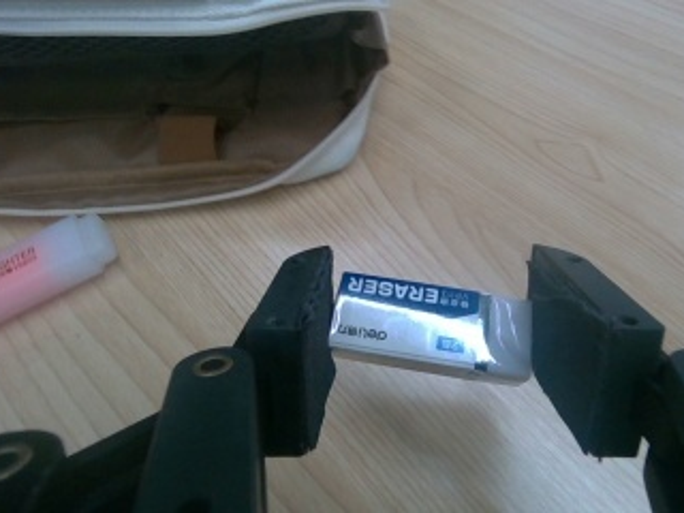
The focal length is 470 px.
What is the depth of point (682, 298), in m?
0.156
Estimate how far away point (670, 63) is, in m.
0.210
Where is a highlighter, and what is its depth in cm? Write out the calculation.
Location: (52, 261)
Opposite edges: (3, 250), (30, 306)
Span in the image = sqrt((30 - 3)**2 + (306 - 250)**2) = 62 px
Physical span ~ 2.2 cm
Distance from the camera = focal length * physical span / span in the image = 470 * 2.2 / 62 = 16.7 cm
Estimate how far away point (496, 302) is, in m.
0.086
